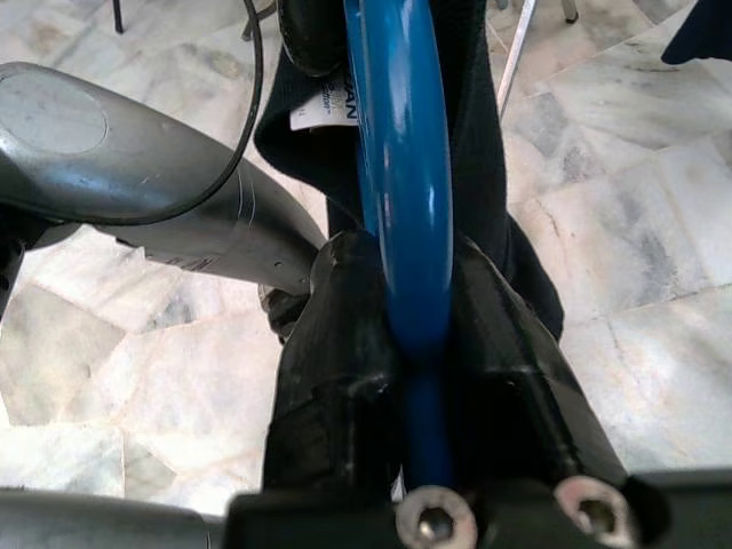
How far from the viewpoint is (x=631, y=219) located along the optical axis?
2.907ft

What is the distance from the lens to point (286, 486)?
0.070 m

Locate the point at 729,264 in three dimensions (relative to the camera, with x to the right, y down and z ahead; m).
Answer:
(0.633, -0.005, 0.803)

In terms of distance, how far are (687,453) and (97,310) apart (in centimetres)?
114.3

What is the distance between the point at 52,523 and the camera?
8.41 inches

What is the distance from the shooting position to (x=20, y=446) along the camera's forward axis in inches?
35.25

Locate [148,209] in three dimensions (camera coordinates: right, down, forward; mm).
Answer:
(-124, -33, 263)

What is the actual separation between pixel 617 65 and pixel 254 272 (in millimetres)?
1151

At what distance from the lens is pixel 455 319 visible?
2.50 inches

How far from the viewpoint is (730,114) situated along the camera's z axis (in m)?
0.971

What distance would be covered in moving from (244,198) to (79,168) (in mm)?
99

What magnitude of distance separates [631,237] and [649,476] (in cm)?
93.2

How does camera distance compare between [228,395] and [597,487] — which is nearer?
[597,487]

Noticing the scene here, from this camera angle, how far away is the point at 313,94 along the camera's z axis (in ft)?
0.406

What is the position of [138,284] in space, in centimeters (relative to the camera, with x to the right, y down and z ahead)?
(-51.4, 3.7, 104.7)

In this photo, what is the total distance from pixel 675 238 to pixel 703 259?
58 millimetres

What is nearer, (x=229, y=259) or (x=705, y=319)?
(x=229, y=259)

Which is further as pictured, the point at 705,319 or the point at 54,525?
the point at 705,319

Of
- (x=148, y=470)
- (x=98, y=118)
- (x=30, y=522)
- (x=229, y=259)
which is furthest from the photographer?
(x=148, y=470)

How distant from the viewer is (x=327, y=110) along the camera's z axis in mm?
122

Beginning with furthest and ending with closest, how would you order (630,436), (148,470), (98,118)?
1. (148,470)
2. (630,436)
3. (98,118)

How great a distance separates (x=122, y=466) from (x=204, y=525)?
0.705m

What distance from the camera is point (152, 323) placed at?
980 millimetres
